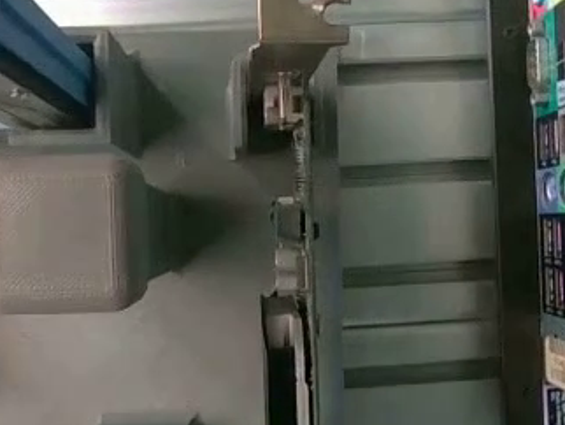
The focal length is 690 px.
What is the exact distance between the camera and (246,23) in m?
0.272

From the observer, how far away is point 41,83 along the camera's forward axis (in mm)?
186

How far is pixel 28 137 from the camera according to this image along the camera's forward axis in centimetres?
22.6

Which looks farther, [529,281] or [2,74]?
[529,281]

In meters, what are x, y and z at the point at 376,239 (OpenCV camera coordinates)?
(0.037, 0.011, 0.272)

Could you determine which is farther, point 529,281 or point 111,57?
point 529,281

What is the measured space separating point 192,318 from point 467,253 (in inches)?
4.36

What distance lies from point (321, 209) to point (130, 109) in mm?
80

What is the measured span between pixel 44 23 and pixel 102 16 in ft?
0.305

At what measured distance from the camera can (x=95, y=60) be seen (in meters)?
0.227

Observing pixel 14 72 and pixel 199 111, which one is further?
pixel 199 111

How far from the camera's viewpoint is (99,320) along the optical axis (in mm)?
263

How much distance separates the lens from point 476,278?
27.2cm

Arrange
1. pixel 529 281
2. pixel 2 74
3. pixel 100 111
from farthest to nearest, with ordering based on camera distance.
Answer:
pixel 529 281
pixel 100 111
pixel 2 74

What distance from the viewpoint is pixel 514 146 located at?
0.257 metres

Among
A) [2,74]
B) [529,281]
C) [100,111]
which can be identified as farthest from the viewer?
[529,281]

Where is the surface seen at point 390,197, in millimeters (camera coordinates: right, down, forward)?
(42, -6, 272)

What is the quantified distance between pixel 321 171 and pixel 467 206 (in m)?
0.060

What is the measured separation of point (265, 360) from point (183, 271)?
0.081 m

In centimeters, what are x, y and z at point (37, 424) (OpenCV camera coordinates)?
(-9.4, 8.1, 26.1)

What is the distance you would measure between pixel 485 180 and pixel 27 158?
0.194 meters

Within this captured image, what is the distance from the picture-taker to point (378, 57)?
0.899ft

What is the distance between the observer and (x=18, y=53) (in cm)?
16.5
